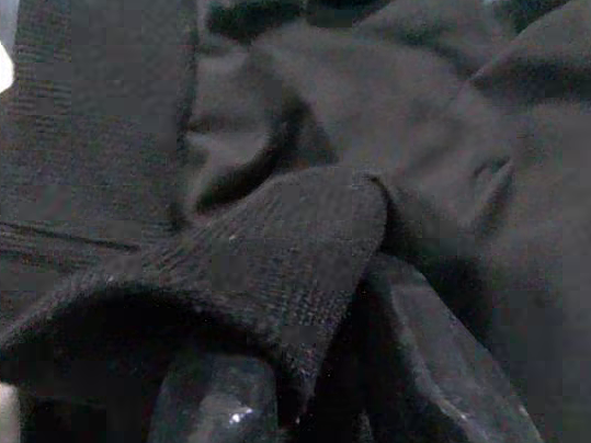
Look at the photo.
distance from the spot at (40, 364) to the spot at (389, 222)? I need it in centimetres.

7.0

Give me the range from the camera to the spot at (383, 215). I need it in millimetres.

90

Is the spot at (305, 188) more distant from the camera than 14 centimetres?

Nope

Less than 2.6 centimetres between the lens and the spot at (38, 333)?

Nope

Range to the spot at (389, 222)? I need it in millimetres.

94

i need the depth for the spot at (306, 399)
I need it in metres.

0.059

